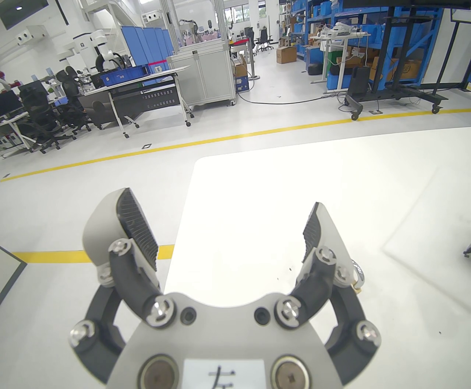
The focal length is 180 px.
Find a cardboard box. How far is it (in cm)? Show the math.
Location: (285, 54)
Edges: (276, 55), (296, 54)
Apparent size = sqrt((296 - 276)^2 + (55 - 54)^2) = 20 px
True size ≈ 54.7 cm
Distance from the camera = focal length * true size / apparent size = 180 * 54.7 / 20 = 492.3 cm
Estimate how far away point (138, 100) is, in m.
2.51
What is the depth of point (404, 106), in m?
1.90
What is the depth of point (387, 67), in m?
1.93
